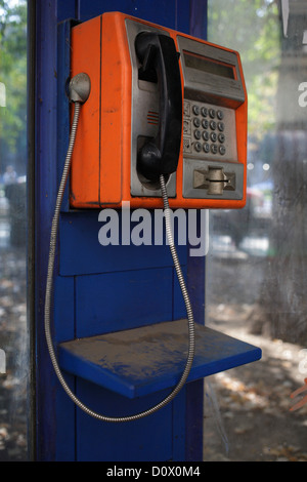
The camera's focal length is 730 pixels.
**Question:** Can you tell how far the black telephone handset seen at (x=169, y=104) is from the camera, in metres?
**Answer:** Approximately 1.044 metres.

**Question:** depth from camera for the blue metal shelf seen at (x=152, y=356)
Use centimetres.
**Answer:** Around 113.5 centimetres.

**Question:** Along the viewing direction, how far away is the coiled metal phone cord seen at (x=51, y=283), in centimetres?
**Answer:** 114.2 centimetres or so.

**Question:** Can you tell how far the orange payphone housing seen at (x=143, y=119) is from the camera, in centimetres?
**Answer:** Depth: 105.3 centimetres.

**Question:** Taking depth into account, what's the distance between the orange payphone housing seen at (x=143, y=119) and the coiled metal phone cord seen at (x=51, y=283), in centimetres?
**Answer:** It comes to 29.6 centimetres.

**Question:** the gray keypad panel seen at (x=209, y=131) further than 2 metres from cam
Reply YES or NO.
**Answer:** NO

